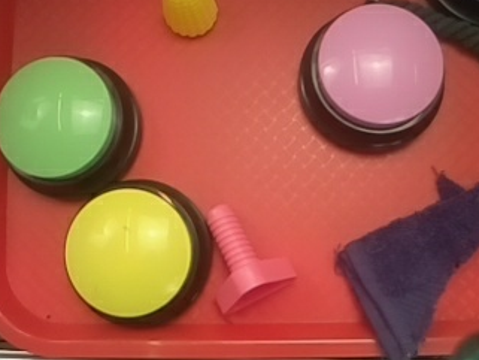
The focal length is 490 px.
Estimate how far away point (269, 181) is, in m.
0.30
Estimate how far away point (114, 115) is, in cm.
27.3
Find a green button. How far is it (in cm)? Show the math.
Location: (57, 112)
Opposite edges: (55, 57), (55, 180)
Apparent size = 180 - 57 = 123 px
Actual size: about 7.0 cm
Depth = focal length * actual size / apparent size = 490 * 7.0 / 123 = 27.9 cm
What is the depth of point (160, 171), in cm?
29.8
